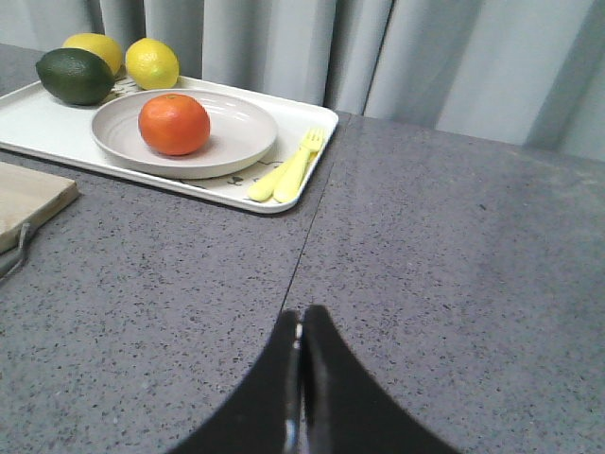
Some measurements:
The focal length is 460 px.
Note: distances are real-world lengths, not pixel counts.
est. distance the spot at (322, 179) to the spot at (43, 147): 29cm.
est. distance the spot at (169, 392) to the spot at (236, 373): 4cm.
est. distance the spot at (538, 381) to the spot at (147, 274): 29cm.
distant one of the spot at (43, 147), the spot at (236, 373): The spot at (43, 147).
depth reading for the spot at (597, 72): 61cm.
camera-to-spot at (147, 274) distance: 35cm.
